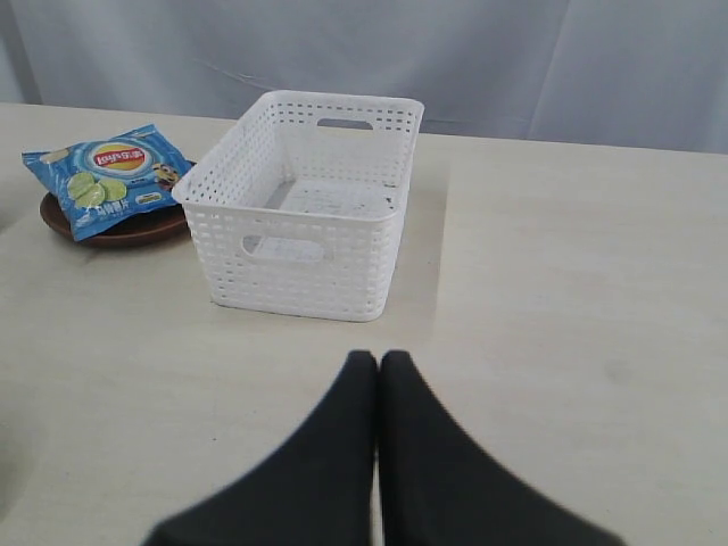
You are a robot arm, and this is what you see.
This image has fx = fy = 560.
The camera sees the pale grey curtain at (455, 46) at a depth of 0.932 meters.
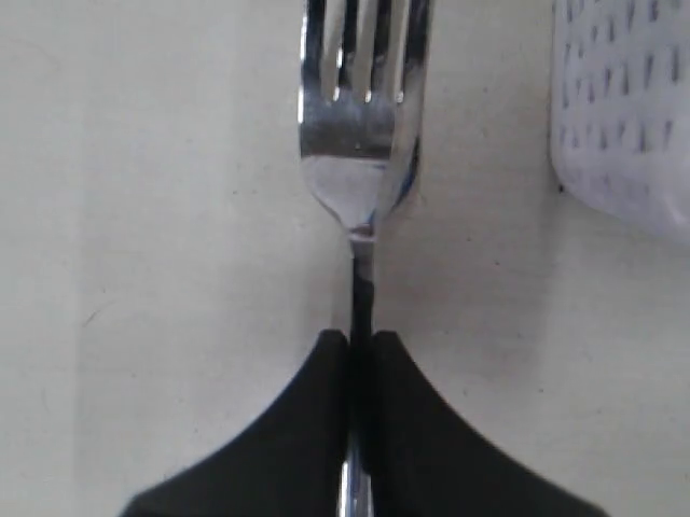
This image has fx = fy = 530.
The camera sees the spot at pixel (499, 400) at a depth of 0.137 meters.
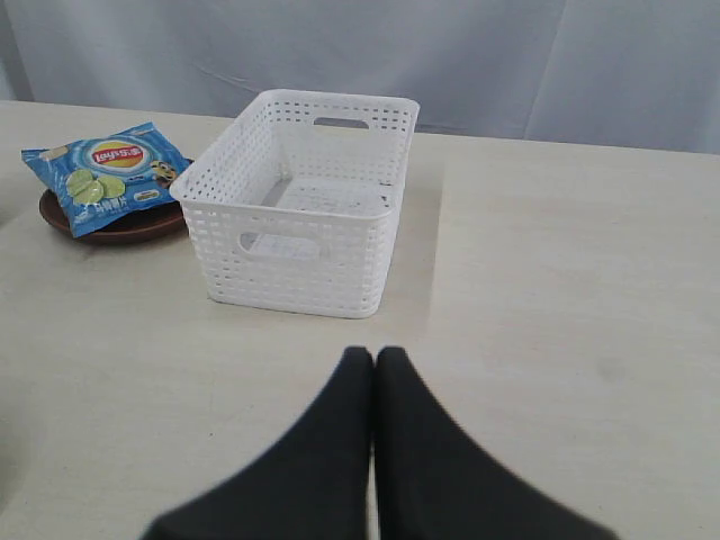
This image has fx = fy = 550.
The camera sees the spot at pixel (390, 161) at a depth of 0.536 meters.
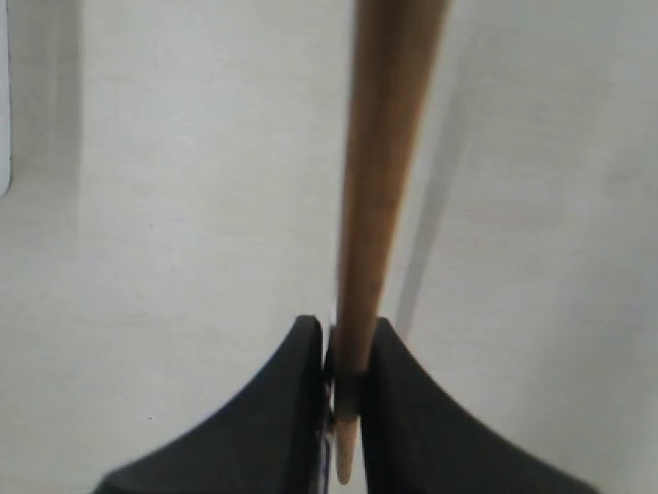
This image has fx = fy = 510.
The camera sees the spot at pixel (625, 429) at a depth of 0.274 meters.
